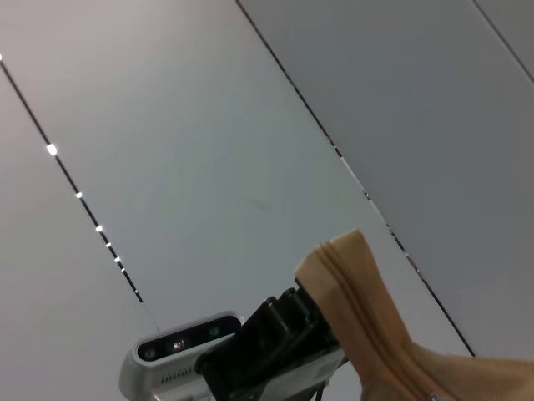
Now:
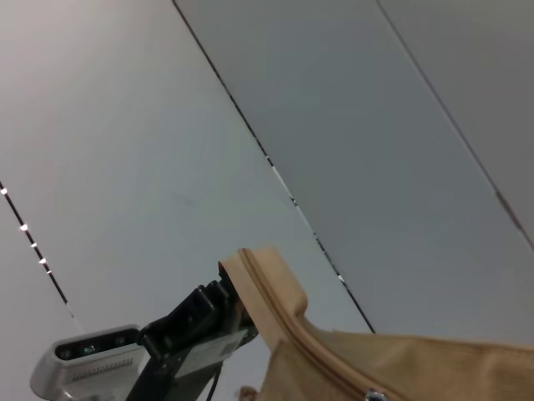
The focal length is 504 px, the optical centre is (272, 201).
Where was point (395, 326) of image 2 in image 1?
[480, 326]
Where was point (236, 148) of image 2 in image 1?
[303, 141]
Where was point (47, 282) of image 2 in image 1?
[122, 282]
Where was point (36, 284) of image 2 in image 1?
[112, 284]
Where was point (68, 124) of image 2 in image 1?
[136, 124]
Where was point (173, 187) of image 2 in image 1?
[240, 184]
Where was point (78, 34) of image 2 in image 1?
[143, 33]
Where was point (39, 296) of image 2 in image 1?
[116, 296]
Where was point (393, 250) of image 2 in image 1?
[478, 247]
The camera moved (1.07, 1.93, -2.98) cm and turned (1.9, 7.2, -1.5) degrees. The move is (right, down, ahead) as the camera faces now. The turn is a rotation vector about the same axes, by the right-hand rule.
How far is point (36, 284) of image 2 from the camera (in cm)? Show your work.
In image 1: (112, 284)
Lens distortion: small
With the camera's turn undone = (112, 284) rotated by (-1.9, -7.2, 1.5) degrees = (35, 301)
Shift in y = 301 - 284 = 17 px
Pixels from centre = 301 - 201 = 100 px
Depth = (focal length * move down - pixels from centre * move ahead) / shift = (504 * 1.93 - 100 * (-2.98)) / 17 = (972.72 - (-298)) / 17 = 1270.72 / 17 = 74.7 cm
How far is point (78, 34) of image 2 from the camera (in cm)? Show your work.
In image 1: (143, 33)
Lens distortion: small
With the camera's turn undone = (143, 33) rotated by (-1.9, -7.2, 1.5) degrees = (79, 41)
Shift in y = 41 - 34 = 7 px, too small to triangulate
Depth ≈ 83.4 cm
